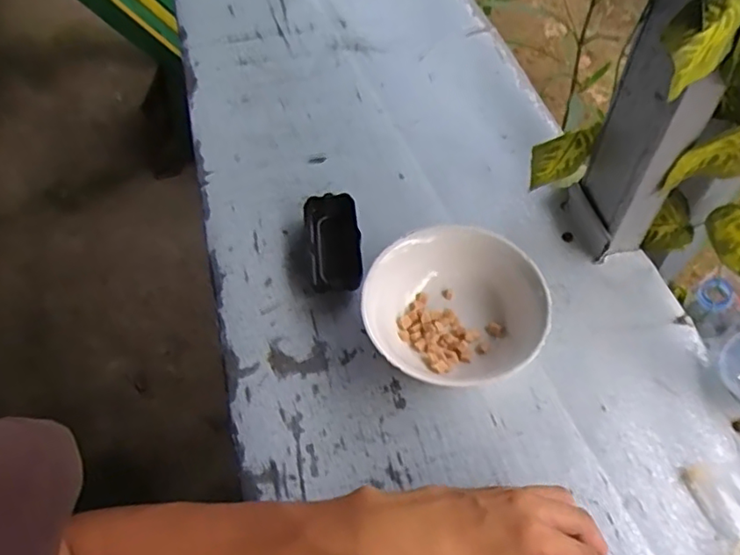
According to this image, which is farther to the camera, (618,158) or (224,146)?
(224,146)

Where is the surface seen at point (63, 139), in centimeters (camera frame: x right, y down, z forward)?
(-85.4, -38.6, 168.5)

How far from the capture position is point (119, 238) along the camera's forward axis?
154.9cm

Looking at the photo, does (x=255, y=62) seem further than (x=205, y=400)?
No

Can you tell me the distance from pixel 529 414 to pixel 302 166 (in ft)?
1.200

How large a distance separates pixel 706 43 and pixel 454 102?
394 mm

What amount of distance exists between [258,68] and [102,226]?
0.969m

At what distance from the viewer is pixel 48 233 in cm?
151.9

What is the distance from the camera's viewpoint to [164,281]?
1425 mm

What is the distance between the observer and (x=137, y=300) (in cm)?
136.0

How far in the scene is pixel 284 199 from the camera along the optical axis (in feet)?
2.074

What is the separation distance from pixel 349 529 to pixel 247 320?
0.791ft

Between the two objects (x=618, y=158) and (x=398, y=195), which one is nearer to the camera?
(x=618, y=158)

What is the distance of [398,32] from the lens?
2.677 feet

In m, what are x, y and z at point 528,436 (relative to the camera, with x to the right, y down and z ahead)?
(0.130, 0.131, 0.482)

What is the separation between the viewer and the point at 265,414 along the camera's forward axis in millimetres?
501

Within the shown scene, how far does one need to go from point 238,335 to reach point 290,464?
132 millimetres

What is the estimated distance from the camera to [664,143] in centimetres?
46.2

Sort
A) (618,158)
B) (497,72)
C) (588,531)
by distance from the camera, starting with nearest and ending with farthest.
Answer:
(588,531), (618,158), (497,72)

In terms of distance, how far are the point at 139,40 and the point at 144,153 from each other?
0.445 m

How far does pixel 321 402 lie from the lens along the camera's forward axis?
506mm

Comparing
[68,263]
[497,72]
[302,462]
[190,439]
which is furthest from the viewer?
[68,263]

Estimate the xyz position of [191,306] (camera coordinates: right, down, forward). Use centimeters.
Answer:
(-40.3, 6.7, 135.8)
